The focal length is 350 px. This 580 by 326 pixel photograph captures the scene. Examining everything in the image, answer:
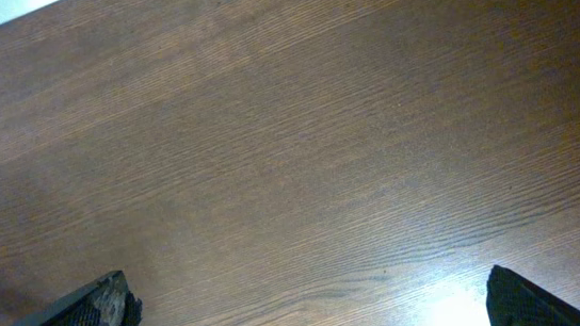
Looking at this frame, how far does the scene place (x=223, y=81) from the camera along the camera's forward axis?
38.2cm

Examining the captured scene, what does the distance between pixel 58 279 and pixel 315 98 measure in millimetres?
351

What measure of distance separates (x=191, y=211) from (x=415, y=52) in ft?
0.983

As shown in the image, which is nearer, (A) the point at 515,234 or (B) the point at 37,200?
(A) the point at 515,234

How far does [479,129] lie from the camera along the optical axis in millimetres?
368

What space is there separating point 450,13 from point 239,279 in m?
0.370

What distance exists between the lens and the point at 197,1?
0.386 m

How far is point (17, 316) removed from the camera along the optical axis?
390 mm

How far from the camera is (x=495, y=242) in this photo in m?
0.365

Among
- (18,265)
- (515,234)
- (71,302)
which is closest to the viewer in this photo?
(71,302)

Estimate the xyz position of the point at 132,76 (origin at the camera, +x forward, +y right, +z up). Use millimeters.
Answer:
(388, -176, 97)

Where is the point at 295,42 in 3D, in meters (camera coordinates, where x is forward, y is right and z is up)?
(0.379, 0.007, 0.133)

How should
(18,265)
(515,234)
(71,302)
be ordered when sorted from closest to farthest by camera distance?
(71,302) < (515,234) < (18,265)

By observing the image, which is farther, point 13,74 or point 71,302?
point 13,74

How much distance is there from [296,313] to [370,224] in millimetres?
126

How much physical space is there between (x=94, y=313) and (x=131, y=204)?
33.9 centimetres

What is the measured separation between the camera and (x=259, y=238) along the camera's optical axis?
1.237 ft

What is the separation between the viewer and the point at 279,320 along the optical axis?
0.375 m

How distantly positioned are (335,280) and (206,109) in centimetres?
23.4

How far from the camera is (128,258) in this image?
38.4 centimetres

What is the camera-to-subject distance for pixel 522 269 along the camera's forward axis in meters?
0.363

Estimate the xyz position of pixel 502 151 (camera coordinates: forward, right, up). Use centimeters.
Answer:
(36.6, 22.9, 1.2)

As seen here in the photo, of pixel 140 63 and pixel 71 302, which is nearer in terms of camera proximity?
pixel 71 302
